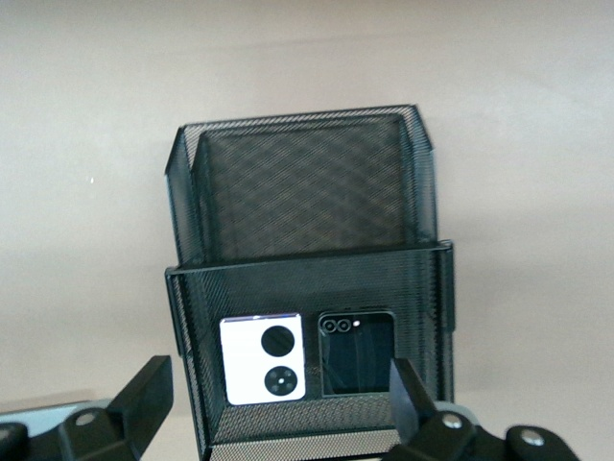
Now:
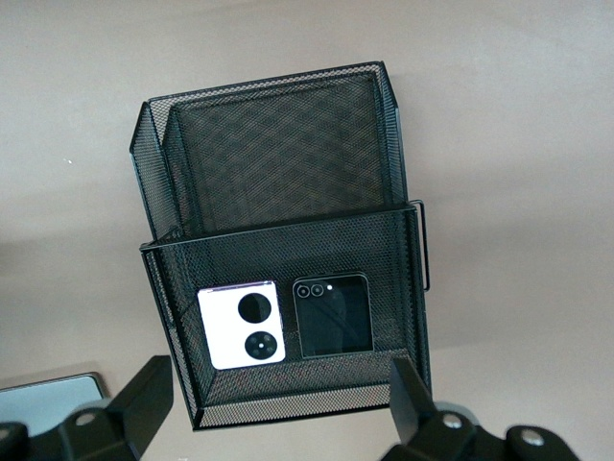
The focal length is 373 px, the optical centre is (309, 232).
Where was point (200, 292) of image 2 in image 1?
[222, 321]
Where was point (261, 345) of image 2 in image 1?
[281, 380]
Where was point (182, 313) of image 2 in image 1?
[199, 342]
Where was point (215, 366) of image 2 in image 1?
[230, 401]
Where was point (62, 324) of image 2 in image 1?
[62, 347]
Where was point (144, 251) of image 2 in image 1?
[170, 275]
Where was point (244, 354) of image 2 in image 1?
[263, 390]
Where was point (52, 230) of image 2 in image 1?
[64, 248]
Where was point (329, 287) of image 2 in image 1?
[356, 323]
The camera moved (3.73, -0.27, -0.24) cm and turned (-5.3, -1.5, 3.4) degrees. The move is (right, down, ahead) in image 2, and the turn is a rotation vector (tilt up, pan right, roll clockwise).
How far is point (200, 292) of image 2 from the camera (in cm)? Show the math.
Match in image 1: (222, 321)
Lens distortion: small
With the camera's turn undone = (222, 321) rotated by (5.3, 1.5, -3.4) degrees = (238, 289)
Shift in x = 238 − 200 = 38 px
Pixels from centre = 238 − 309 = -71 px
Depth = (focal length × move right − pixels from centre × move ahead) / shift = (373 × 3.73 − (-71) × (-0.24)) / 38 = (1391.29 − 17.04) / 38 = 1374.25 / 38 = 36.2 cm
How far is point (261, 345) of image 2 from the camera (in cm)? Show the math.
Match in image 1: (281, 380)
Lens distortion: small
With the camera's turn undone = (281, 380) rotated by (5.3, 1.5, -3.4) degrees = (299, 342)
Shift in x = 299 − 261 = 38 px
Pixels from centre = 299 − 309 = -10 px
Depth = (focal length × move right − pixels from centre × move ahead) / shift = (373 × 3.73 − (-10) × (-0.24)) / 38 = (1391.29 − 2.4) / 38 = 1388.89 / 38 = 36.5 cm
